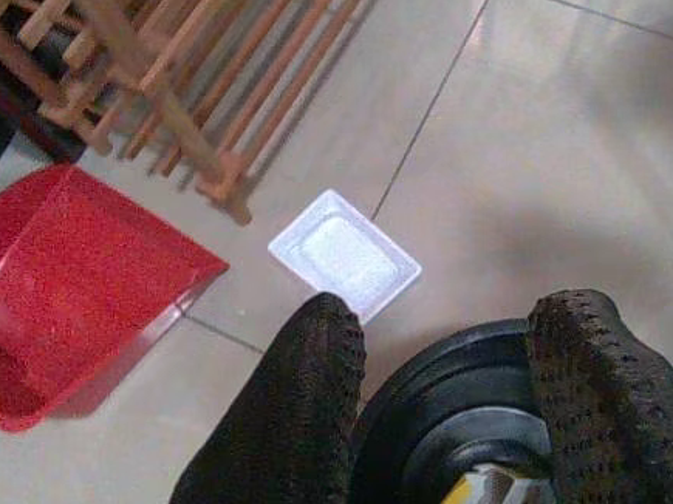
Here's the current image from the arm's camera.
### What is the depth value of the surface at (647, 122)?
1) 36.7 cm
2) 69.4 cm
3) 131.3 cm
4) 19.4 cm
2) 69.4 cm

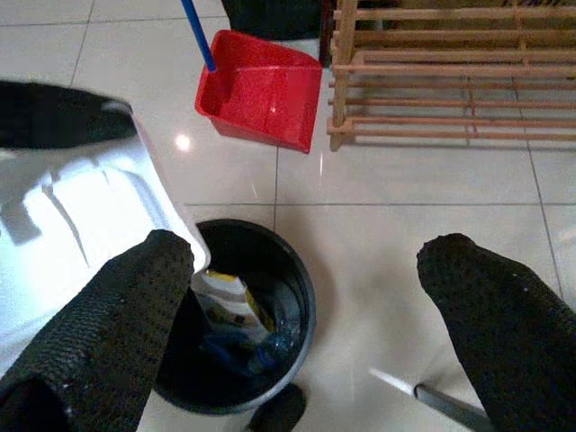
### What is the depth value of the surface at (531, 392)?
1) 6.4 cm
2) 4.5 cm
1) 6.4 cm

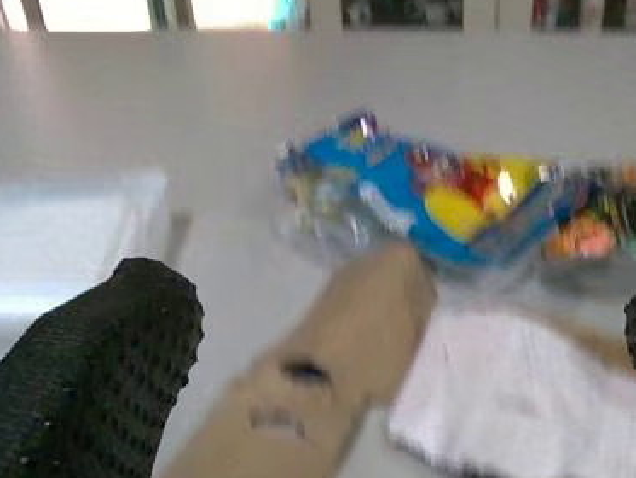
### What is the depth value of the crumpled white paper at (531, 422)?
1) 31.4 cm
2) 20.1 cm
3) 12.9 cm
2) 20.1 cm

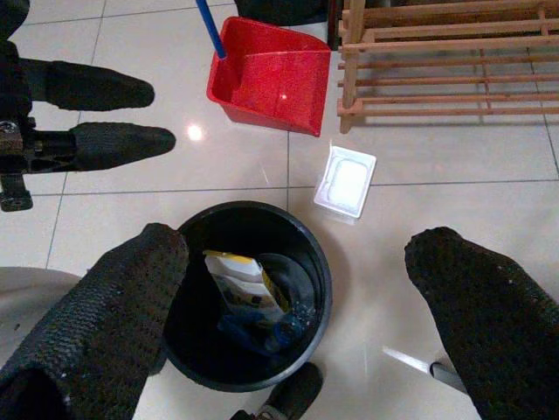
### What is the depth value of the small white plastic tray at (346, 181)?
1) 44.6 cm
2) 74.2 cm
2) 74.2 cm

